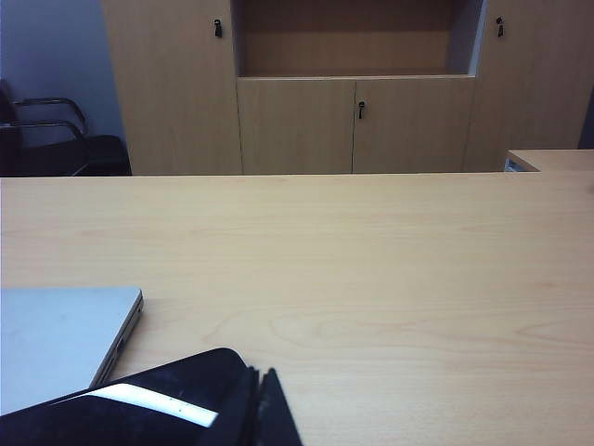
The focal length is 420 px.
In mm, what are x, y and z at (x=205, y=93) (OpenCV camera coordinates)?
(-417, -553, 1827)

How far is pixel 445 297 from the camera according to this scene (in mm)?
407

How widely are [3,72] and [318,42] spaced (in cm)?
165.4

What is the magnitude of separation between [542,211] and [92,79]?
230.1 cm

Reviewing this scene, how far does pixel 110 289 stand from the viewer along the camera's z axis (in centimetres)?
38.6

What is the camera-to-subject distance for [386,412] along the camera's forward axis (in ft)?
0.945

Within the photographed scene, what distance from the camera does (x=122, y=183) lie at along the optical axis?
704 millimetres

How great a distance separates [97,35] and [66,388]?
230.7 cm

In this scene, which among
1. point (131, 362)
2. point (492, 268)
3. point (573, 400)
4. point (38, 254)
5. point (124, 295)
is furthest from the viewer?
point (38, 254)

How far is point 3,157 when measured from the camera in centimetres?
181.0

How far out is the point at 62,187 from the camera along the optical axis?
2.255 feet

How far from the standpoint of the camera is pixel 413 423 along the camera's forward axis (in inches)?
11.03

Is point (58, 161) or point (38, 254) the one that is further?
point (58, 161)

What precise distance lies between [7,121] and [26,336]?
6.679 ft

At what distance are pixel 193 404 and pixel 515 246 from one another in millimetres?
400

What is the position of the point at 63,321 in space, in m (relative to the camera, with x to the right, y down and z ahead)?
(-0.194, 0.081, 0.345)

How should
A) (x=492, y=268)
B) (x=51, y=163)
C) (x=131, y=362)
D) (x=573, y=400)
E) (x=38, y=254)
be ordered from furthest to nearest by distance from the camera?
(x=51, y=163) → (x=38, y=254) → (x=492, y=268) → (x=131, y=362) → (x=573, y=400)

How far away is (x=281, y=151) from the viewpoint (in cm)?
194.3

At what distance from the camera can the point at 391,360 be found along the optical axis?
0.331 meters

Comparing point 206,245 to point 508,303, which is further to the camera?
point 206,245

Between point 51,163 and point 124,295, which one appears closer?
point 124,295

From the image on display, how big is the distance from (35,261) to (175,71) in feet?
4.900

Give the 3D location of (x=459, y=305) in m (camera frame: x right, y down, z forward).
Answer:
(0.147, 0.078, 0.396)
